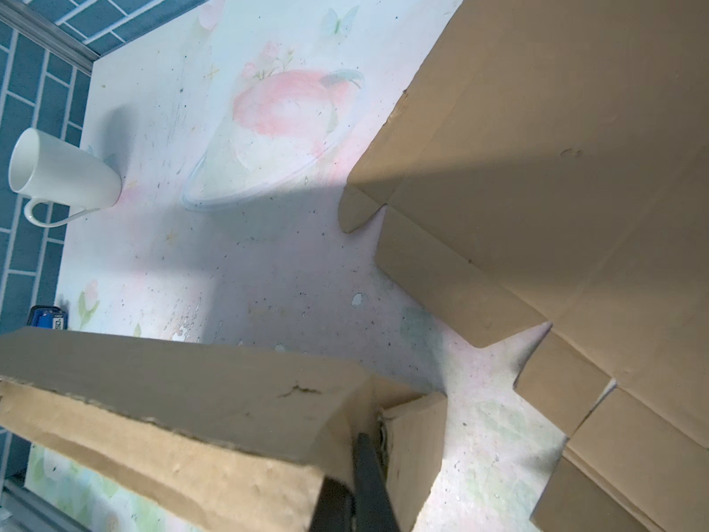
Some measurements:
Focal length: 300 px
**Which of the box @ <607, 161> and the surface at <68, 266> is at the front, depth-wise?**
box @ <607, 161>

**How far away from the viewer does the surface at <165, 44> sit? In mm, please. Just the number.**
484

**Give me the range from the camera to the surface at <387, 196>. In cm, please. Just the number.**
28.5

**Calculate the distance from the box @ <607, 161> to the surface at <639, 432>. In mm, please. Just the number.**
173

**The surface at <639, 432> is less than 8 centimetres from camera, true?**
no

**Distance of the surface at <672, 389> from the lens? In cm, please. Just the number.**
18.7

